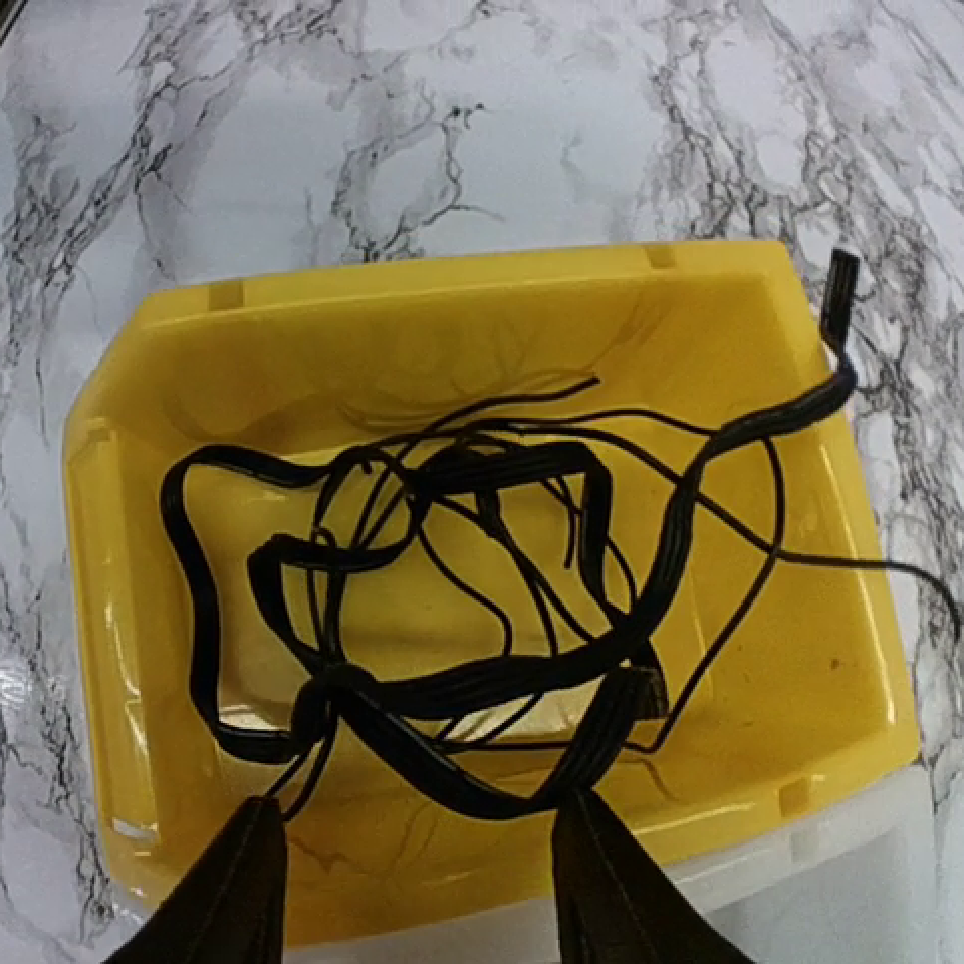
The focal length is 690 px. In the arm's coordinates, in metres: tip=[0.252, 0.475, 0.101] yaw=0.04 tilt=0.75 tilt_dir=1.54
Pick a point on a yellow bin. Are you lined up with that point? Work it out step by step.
Yellow bin: at (308, 362)
Where the gripper would land if lowered vertically: (398, 764)
Error right in the image ~ -0.021 m
Error up in the image ~ 0.088 m
Image right, in the arm's axes = (cos(yaw), sin(yaw)) = (cos(0.04), sin(0.04)) = (0.999, 0.040)
Image up, in the arm's axes = (-sin(yaw), cos(yaw)) = (-0.040, 0.999)
Move = error right * image right + error up * image up = -0.021 * (0.999, 0.040) + 0.088 * (-0.040, 0.999) = (-0.024, 0.087) m
New position = tip + move = (0.252, 0.475) + (-0.024, 0.087) = (0.228, 0.562) m
Distance to move = sqrt((-0.024)**2 + 0.087**2) = 0.090 m
Lined up (within 0.02 m)? 0.090 >= 0.02, so no
